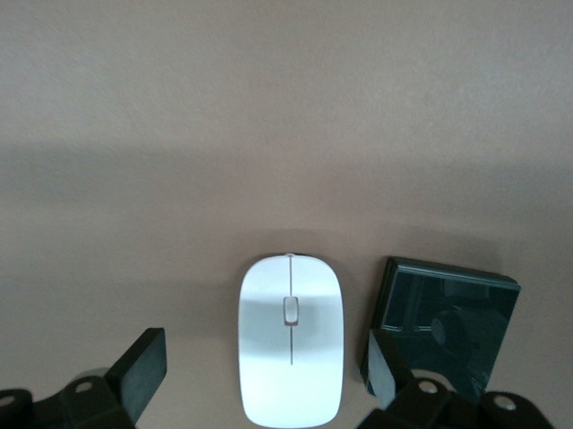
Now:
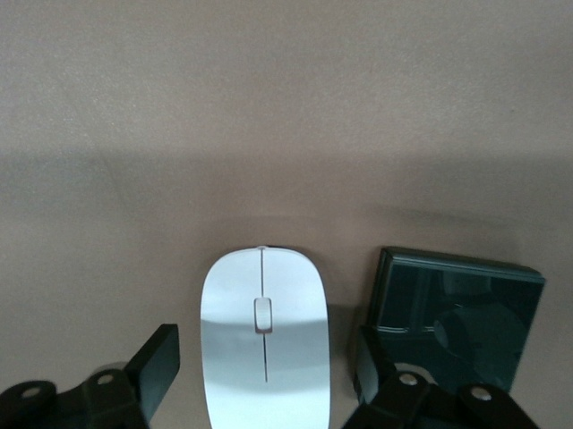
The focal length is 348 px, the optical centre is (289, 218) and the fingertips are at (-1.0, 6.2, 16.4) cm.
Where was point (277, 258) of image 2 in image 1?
[303, 264]
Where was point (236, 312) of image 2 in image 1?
[269, 308]
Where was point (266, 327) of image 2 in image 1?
[293, 320]
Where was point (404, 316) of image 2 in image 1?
[403, 316]
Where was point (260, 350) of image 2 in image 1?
[287, 339]
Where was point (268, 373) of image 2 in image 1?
[293, 357]
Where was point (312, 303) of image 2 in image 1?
[331, 303]
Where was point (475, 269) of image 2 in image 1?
[465, 277]
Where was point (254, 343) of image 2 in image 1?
[283, 333]
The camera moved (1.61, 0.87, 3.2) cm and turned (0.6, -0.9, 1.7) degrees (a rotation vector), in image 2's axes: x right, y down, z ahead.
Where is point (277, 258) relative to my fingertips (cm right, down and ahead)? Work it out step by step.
Match in image 1: (303, 264)
Lens distortion: small
With the camera's turn undone = (303, 264) rotated by (-0.6, 0.9, -1.7) degrees = (310, 267)
Parallax in x = 310 − 277 = 33 px
Pixels from centre = 310 − 289 = 21 px
Depth = (focal length × move right − pixels from centre × move ahead) / parallax = (348 × 1.61 − 21 × 3.2) / 33 = (560.28 − 67.2) / 33 = 493.08 / 33 = 14.9 cm
Right of the camera = (x − centre x) × depth / focal length = (277 − 289) × 14.9 / 348 = -0.5 cm
Down from the camera = (y − centre y) × depth / focal length = (258 − 218) × 14.9 / 348 = 1.7 cm
Offset = (right, down, depth) − fingertips = (-0.5, 1.7, 14.9) − (-1.0, 6.2, 16.4) = (0.5, -4.5, -1.5) cm
Between the fingers? no
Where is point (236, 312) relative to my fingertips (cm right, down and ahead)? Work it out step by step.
Match in image 1: (269, 308)
Lens distortion: small
With the camera's turn undone = (269, 308) rotated by (-0.6, 0.9, -1.7) degrees = (277, 312)
Parallax in x = 277 − 236 = 41 px
Pixels from centre = 277 − 289 = -12 px
Depth = (focal length × move right − pixels from centre × move ahead) / parallax = (348 × 1.61 − (-12) × 3.2) / 41 = (560.28 − (-38.4)) / 41 = 598.68 / 41 = 14.6 cm
Right of the camera = (x − centre x) × depth / focal length = (236 − 289) × 14.6 / 348 = -2.2 cm
Down from the camera = (y − centre y) × depth / focal length = (312 − 218) × 14.6 / 348 = 3.9 cm
Offset = (right, down, depth) − fingertips = (-2.2, 3.9, 14.6) − (-1.0, 6.2, 16.4) = (-1.2, -2.3, -1.8) cm
Between the fingers? no
